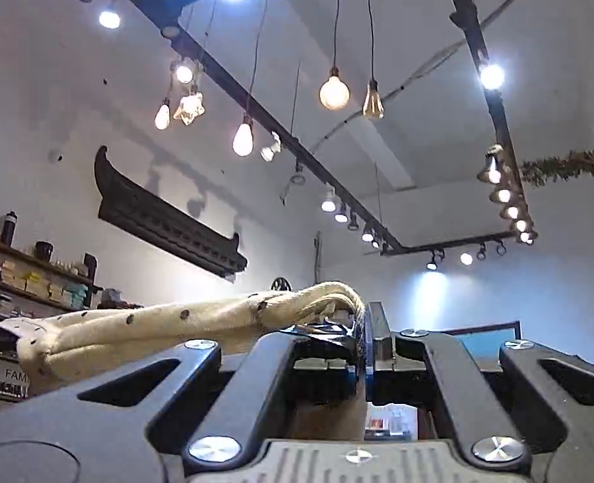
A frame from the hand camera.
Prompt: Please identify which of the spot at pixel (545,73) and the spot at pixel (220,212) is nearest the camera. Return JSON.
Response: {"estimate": "spot at pixel (545,73)"}

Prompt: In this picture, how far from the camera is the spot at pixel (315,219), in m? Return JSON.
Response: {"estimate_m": 6.21}

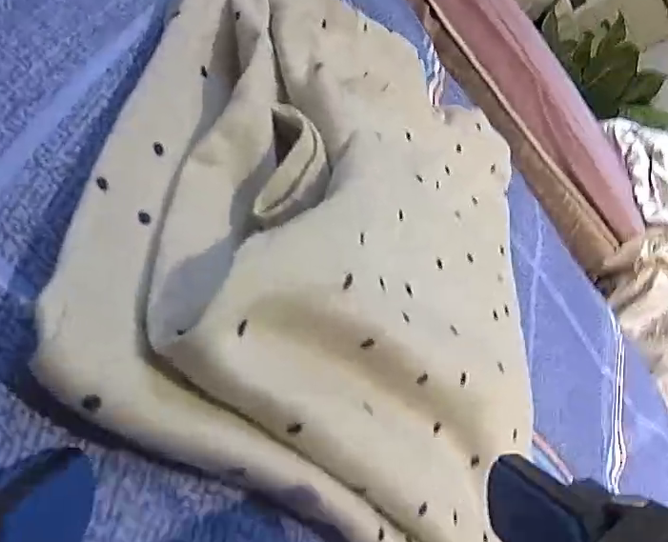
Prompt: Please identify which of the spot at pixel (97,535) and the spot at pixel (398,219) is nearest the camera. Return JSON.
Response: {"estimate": "spot at pixel (97,535)"}

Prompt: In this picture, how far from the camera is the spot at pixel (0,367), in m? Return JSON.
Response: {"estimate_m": 0.14}

